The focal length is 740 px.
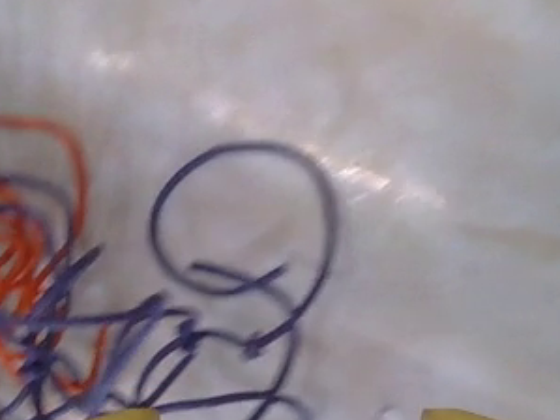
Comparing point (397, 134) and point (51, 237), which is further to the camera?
point (51, 237)

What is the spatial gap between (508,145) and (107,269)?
0.095 metres

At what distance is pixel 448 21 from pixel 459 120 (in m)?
0.021

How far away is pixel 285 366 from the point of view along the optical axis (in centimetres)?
16.3

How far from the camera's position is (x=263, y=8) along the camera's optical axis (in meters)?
0.164

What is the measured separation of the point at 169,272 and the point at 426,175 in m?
0.062

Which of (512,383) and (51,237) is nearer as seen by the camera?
(512,383)

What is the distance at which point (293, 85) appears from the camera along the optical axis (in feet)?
0.532

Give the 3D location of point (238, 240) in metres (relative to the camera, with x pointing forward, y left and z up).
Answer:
(0.166, 0.009, -0.007)

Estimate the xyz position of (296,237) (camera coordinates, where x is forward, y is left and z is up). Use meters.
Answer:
(0.162, -0.004, -0.006)

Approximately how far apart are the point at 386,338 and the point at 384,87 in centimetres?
5.3

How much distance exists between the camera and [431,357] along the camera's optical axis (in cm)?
15.4

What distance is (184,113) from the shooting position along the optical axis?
6.68 inches

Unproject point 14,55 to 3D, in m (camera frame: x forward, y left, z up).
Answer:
(0.183, 0.067, 0.039)

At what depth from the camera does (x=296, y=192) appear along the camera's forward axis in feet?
0.532

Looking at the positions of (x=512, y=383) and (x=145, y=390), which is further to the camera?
(x=145, y=390)

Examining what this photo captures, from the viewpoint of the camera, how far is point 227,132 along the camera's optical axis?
16.7 centimetres

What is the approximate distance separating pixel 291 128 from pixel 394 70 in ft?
0.084

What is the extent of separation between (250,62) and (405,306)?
0.063m

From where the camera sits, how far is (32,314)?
180 mm

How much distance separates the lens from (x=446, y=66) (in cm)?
15.3
